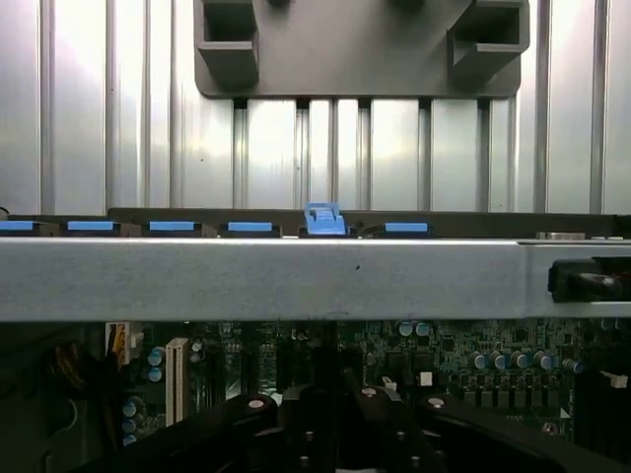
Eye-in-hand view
What depth does the camera see pixel column 381, row 61 at? A rough figure will do. Spell it out. -> two hundred forty-five millimetres
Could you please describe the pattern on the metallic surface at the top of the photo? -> Vertical ridges or grooves
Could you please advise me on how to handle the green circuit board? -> Hold it gently by its edges and ground yourself first to avoid static damage.
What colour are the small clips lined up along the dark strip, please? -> Blue
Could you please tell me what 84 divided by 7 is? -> 12
